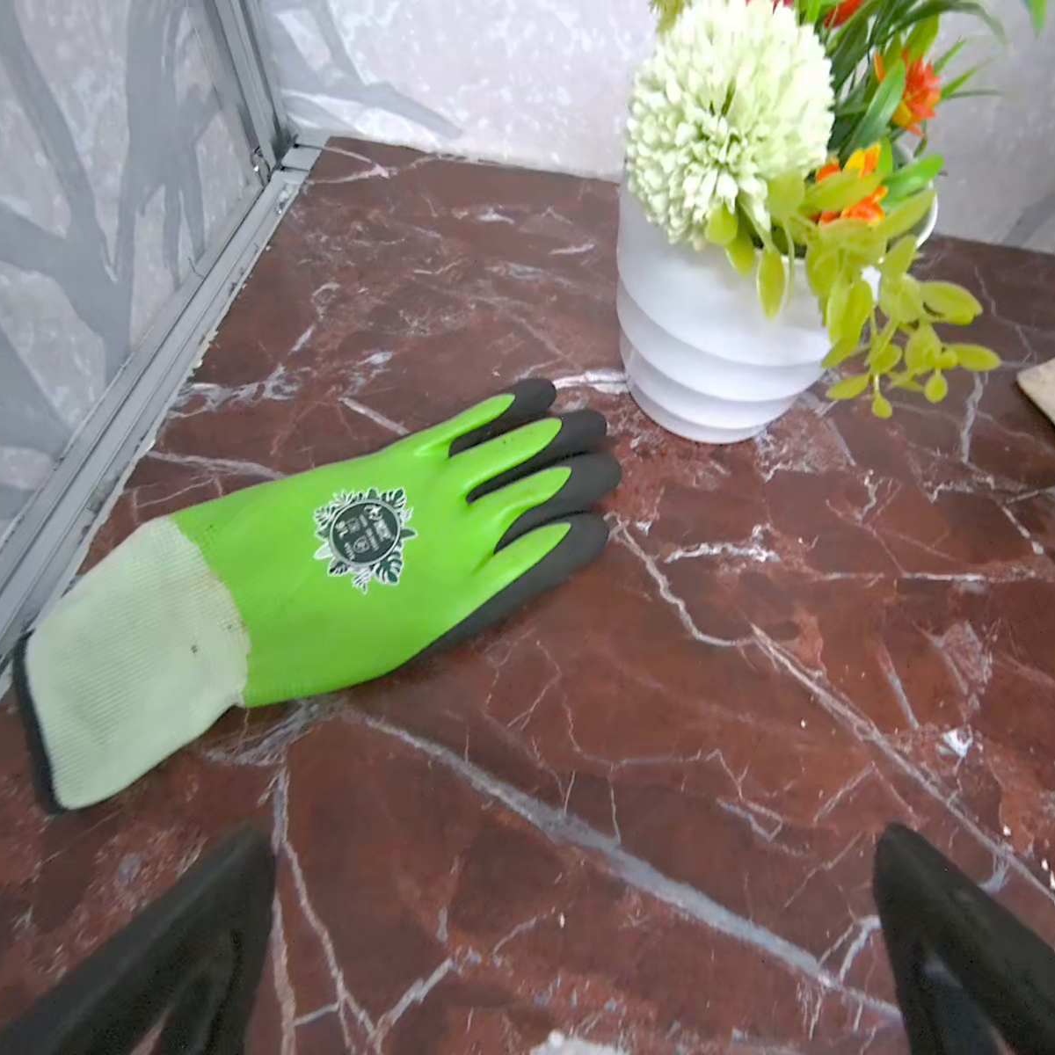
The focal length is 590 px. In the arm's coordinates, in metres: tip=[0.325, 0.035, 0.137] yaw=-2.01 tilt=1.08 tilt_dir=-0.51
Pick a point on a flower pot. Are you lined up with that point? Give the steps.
Flower pot: at (720, 364)
Going straight down, the gripper lands at: (533, 916)
Error right in the picture ≈ 0.069 m
Error up in the picture ≈ 0.186 m
Picture right, in the arm's axes = (cos(yaw), sin(yaw)) = (cos(-2.01), sin(-2.01)) = (-0.425, -0.905)
Picture up, in the arm's axes = (-sin(yaw), cos(yaw)) = (0.905, -0.425)
Move = error right × picture right + error up × picture up = 0.069 × (-0.425, -0.905) + 0.186 × (0.905, -0.425) = (0.139, -0.141) m
New position = tip + move = (0.325, 0.035) + (0.139, -0.141) = (0.464, -0.106) m
Length of the move = √(0.139² + (-0.141)²) = 0.198 m
Lined up (within 0.02 m)? 0.198 ≥ 0.02, so no
